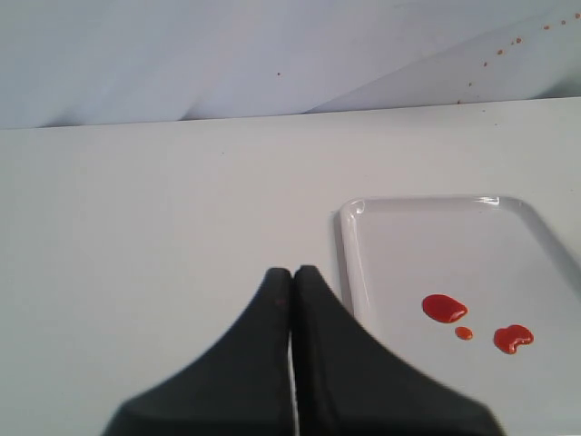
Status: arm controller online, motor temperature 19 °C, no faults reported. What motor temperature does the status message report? The status message reports a motor temperature of 19 °C.
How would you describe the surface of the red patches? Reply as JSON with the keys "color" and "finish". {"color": "red", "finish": "glossy"}
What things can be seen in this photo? There is a black gripper, a pale tray with red patches in it, a white table surface and a pale wall behind it.
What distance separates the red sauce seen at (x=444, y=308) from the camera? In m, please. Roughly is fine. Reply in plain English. Its depth is about 0.35m.
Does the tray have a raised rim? Yes, the tray has a raised rim along its edges.
